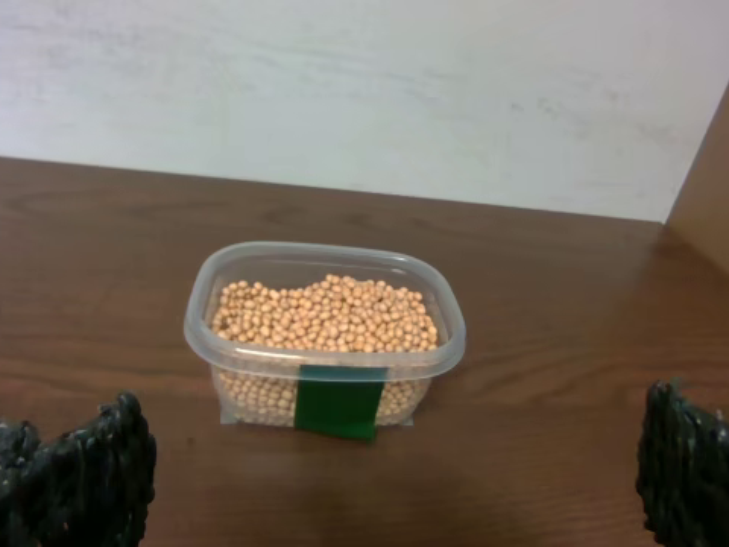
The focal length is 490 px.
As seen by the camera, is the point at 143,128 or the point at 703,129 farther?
the point at 703,129

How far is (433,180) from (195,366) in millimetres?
403

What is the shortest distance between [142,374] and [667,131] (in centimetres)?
68.5

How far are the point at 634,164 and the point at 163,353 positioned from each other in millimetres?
632

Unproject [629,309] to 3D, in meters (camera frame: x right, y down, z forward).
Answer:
(0.259, 0.035, 0.470)

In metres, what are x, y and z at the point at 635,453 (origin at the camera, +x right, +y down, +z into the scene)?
(0.178, 0.118, 0.314)

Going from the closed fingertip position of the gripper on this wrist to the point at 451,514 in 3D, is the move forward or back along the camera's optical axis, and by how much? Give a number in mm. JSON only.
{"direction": "forward", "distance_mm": 171}

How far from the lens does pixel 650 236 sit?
2.074 feet

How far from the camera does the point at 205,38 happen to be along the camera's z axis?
20.37 inches

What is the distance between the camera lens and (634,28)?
568 mm

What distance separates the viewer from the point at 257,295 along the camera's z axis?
1.093ft

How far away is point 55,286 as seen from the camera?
39.0cm

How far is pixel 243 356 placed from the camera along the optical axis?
252 mm

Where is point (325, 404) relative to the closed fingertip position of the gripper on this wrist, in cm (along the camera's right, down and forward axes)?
(-2.6, 4.0, 18.6)

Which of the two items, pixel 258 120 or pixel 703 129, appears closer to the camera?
pixel 258 120

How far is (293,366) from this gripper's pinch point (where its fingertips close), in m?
0.165

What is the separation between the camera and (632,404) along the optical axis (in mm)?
352

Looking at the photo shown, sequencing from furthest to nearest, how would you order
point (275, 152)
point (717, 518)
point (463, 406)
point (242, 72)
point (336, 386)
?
1. point (275, 152)
2. point (242, 72)
3. point (463, 406)
4. point (336, 386)
5. point (717, 518)

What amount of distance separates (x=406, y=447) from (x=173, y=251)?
0.917 ft

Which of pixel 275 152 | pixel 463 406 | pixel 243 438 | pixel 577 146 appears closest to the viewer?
pixel 243 438

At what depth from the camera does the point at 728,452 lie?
0.067m

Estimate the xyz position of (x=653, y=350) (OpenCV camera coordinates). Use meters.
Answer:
(0.251, 0.067, 0.416)

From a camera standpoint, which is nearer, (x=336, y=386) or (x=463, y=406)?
(x=336, y=386)

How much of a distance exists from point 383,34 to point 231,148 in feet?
0.705

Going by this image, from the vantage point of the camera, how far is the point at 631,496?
0.286 meters

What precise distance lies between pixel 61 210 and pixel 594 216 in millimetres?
637

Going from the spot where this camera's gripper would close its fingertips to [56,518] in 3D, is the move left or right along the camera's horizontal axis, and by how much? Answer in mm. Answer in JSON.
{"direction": "left", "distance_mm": 49}
